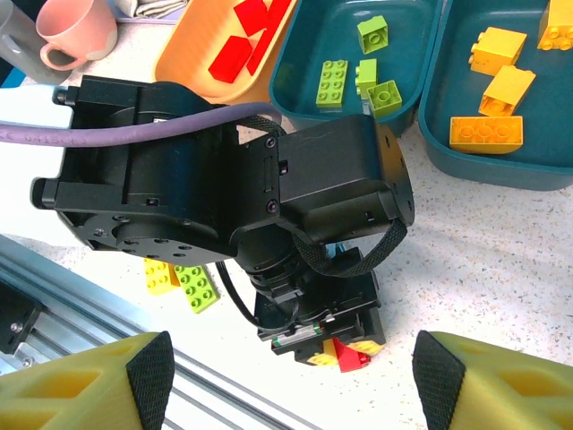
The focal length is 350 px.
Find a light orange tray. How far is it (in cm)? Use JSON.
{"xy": [208, 22], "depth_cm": 51.0}
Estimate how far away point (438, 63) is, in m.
0.35
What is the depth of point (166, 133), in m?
0.15
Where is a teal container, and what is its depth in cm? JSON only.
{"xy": [323, 30], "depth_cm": 47.2}
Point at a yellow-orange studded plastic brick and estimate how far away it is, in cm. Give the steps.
Position in the image: (504, 94)
Opposite edges: (491, 83), (520, 101)
Apparent size = √((520 - 491)² + (101 - 83)²) = 34 px
Real size ≈ 3.3 cm
Depth = focal length × real size / apparent size = 350 × 3.3 / 34 = 34.0 cm
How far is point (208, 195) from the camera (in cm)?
15.8
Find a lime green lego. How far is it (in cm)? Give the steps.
Position in the image: (335, 71)
Opposite edges: (319, 82), (344, 86)
Apparent size = √((344 - 319)² + (86 - 82)²) = 25 px
Real size ≈ 3.1 cm
Depth = focal length × real size / apparent size = 350 × 3.1 / 25 = 43.4 cm
